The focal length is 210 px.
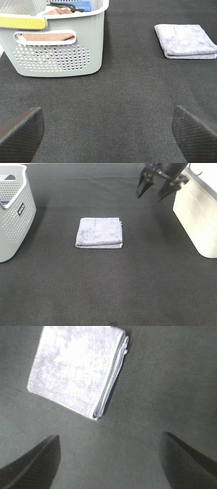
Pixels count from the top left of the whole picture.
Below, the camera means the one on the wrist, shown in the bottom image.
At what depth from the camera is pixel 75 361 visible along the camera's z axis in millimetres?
298

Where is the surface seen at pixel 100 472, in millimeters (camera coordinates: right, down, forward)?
(-12, 93, 300)

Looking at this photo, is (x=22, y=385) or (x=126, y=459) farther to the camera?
(x=22, y=385)

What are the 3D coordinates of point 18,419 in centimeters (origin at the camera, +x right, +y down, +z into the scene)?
(-14.8, 1.9, 34.1)

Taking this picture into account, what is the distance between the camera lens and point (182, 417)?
267 millimetres

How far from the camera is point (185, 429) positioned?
0.874 ft

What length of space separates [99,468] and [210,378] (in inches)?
7.54

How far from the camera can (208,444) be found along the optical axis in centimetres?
25.8

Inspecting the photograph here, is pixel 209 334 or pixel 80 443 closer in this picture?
pixel 209 334

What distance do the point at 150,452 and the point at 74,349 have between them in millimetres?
179

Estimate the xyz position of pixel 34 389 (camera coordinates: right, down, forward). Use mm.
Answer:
(-120, -30, 333)

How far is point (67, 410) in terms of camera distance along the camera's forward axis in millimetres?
314

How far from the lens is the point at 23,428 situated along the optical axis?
0.338m

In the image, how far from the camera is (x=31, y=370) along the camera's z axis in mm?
334

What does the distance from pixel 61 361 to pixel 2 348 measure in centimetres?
11.8

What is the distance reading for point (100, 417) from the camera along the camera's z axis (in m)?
0.297

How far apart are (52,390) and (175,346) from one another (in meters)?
0.188

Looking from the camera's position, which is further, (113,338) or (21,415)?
(21,415)

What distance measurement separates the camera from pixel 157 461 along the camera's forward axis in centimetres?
27.8

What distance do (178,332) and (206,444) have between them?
0.146 meters

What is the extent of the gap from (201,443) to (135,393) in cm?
10.5
